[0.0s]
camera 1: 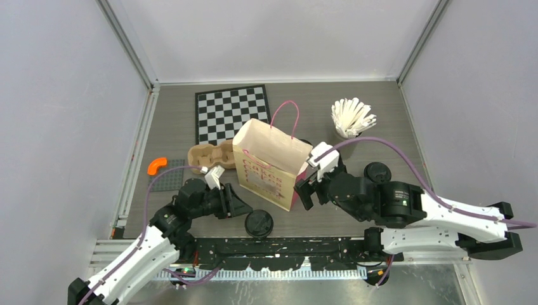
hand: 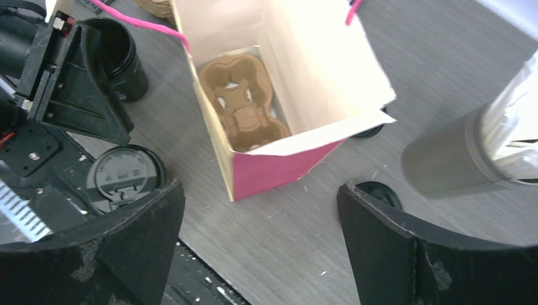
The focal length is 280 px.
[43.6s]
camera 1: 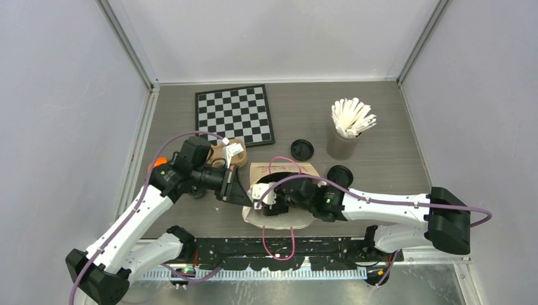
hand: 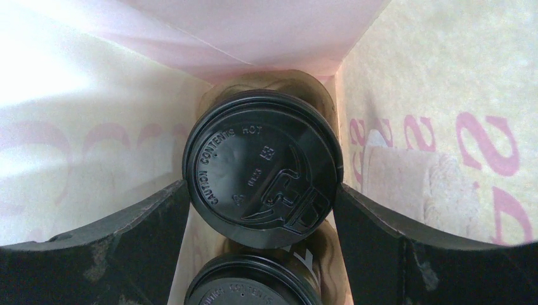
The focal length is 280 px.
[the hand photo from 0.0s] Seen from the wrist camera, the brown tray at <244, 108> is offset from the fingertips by 29 millimeters to the left.
